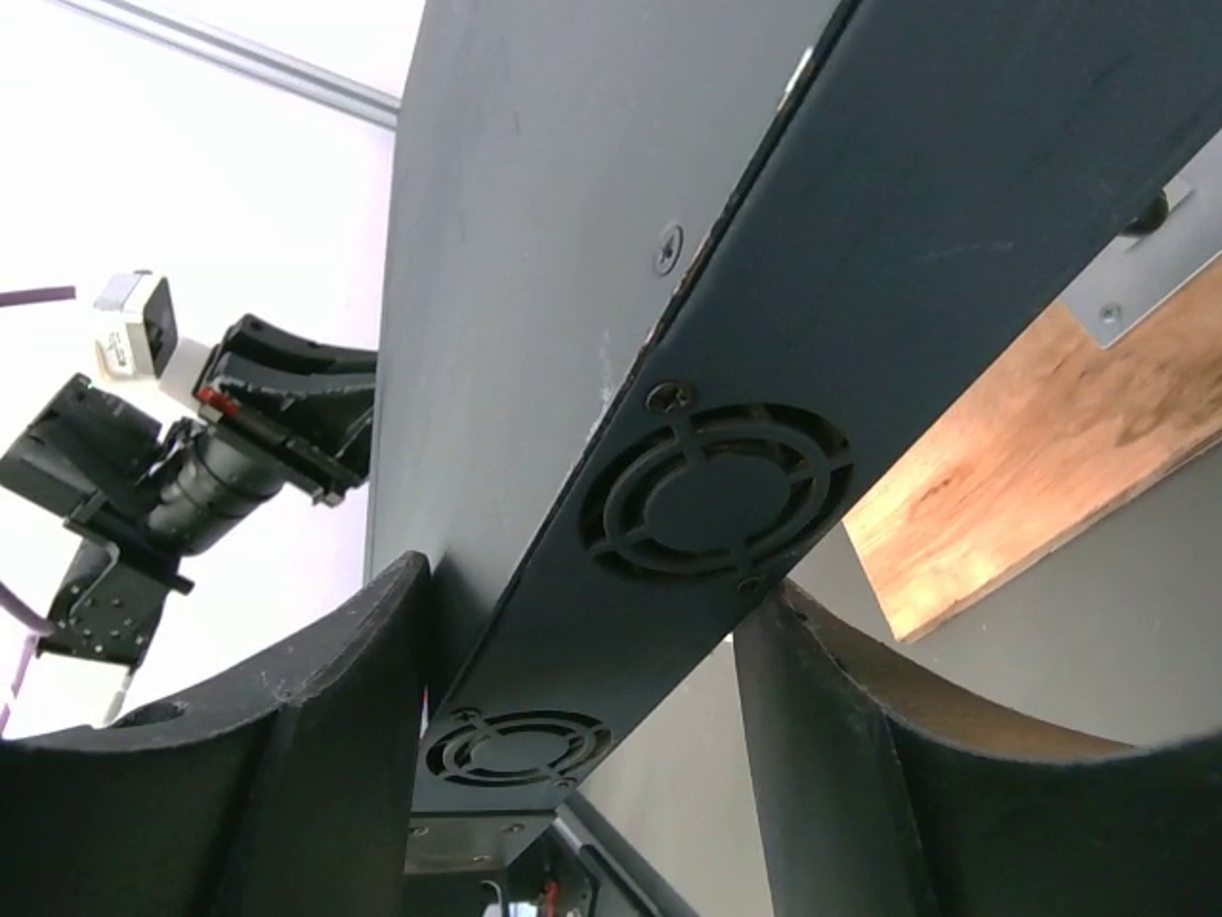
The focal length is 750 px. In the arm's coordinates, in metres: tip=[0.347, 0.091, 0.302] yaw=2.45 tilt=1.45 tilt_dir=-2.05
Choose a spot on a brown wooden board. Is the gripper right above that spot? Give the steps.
Brown wooden board: pixel (1072, 425)
Spot straight below the gripper: (592, 566)
Gap right in the picture ≈ -0.023 m (as if seen from straight overhead; perspective puts the point's pixel right of the landing spot)
Gap up in the picture ≈ 0.122 m
Picture right, in the arm's axes = (cos(yaw), sin(yaw)) = (cos(2.45), sin(2.45)) = (-0.770, 0.638)
Picture up, in the arm's axes = (-sin(yaw), cos(yaw)) = (-0.638, -0.770)
Move = gap right × picture right + gap up × picture up = -0.023 × (-0.770, 0.638) + 0.122 × (-0.638, -0.770) = (-0.060, -0.109) m
New position = tip + move = (0.347, 0.091) + (-0.060, -0.109) = (0.287, -0.018) m
Length of the move = √((-0.060)² + (-0.109)²) = 0.124 m
Lined up (within 0.02 m)? 0.124 ≥ 0.02, so no
